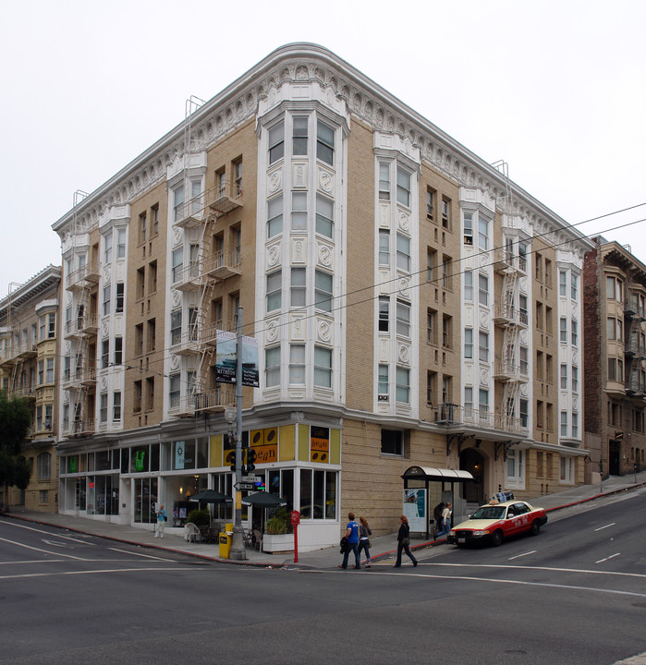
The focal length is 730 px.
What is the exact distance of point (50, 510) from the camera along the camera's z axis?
158 ft

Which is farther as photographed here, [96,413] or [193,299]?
[96,413]

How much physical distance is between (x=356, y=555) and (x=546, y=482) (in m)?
25.5

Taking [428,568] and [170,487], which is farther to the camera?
[170,487]

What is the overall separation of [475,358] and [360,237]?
33.7ft

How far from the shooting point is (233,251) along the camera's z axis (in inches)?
1337

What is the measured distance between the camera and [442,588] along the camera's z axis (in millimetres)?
16781

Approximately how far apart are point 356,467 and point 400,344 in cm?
631

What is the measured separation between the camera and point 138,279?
41500 millimetres

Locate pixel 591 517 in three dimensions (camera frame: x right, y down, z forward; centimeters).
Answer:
(1212, 838, 3322)

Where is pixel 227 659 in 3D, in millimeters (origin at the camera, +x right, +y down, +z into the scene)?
(-1184, 4073, 9133)

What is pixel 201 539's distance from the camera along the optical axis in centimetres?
3114

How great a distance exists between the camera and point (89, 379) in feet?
146

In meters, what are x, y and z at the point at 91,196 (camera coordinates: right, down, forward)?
(-14.47, -8.54, 46.00)

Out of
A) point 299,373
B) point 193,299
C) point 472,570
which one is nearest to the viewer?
point 472,570

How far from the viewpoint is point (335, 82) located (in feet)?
107

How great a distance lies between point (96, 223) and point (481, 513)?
1194 inches

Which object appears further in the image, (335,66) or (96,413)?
(96,413)

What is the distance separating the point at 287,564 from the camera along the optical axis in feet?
78.8

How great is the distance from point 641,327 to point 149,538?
1679 inches

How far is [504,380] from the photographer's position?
40.7 meters

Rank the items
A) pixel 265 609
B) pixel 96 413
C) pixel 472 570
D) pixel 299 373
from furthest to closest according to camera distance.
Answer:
pixel 96 413 → pixel 299 373 → pixel 472 570 → pixel 265 609

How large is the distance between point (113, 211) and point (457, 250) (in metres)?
20.4
